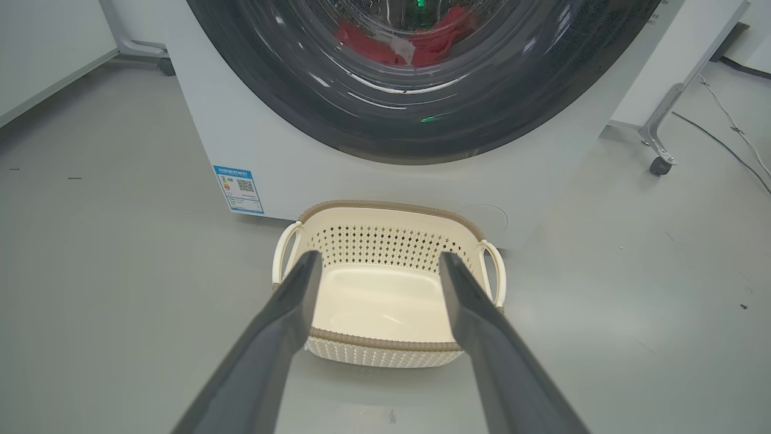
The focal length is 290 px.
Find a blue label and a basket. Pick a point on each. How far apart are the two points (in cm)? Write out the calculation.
Blue label: at (239, 190), depth ≈ 54.3 cm
Basket: at (386, 245), depth ≈ 53.2 cm
Offset in the image plane ≈ 29.1 cm
Depth offset = 54.3 - 53.2 = 1.1 cm
Distance = sqrt(offset in the image plane^2 + depth offset^2) = sqrt(29.1^2 + 1.1^2) = 29.1 cm
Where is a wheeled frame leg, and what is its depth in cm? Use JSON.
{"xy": [659, 163], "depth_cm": 91.0}
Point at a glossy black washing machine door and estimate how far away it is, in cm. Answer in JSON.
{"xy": [422, 120], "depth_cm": 36.4}
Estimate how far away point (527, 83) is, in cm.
32.5
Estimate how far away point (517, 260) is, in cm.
62.1
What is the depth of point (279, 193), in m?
0.538
